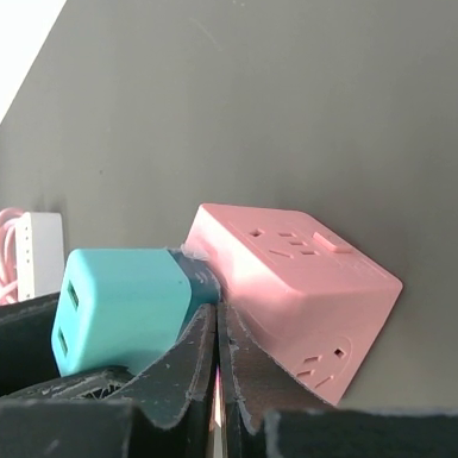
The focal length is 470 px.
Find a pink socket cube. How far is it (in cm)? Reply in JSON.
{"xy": [312, 299], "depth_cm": 13.9}
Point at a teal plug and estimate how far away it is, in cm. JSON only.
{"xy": [127, 300], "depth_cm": 13.5}
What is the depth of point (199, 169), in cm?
27.2
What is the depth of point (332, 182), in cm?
19.6
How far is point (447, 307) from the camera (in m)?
0.158
